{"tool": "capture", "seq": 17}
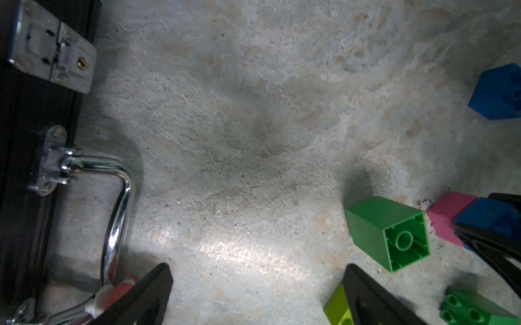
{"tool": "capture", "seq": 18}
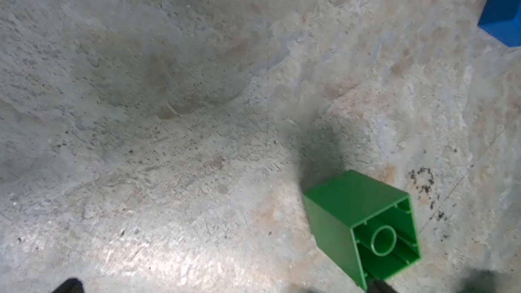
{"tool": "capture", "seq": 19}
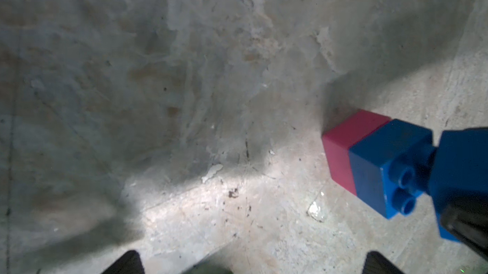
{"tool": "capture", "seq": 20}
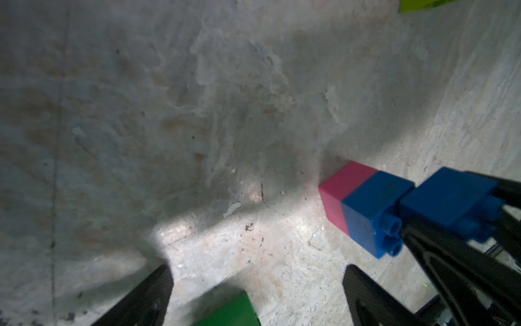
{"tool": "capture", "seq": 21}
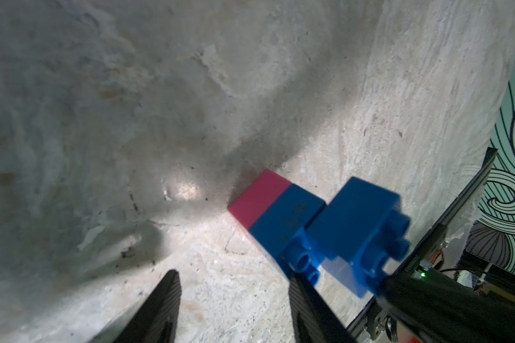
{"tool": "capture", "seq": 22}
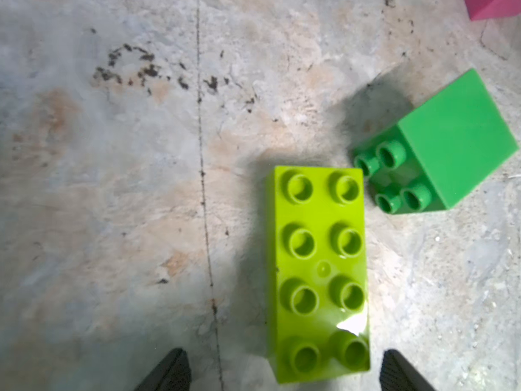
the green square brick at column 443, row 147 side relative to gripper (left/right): right
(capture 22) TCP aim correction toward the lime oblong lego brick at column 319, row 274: 0.011 metres to the right; 0.024 metres up
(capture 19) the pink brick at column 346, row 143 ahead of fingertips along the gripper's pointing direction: 0.043 metres
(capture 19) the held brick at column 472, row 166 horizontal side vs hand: right
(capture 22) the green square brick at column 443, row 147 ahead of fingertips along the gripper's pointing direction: 0.030 metres
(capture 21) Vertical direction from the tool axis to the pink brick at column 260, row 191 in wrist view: up
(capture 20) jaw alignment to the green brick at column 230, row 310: 0.017 metres to the left; 0.040 metres down
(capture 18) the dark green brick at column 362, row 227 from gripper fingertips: 0.074 metres
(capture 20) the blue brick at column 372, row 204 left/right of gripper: right
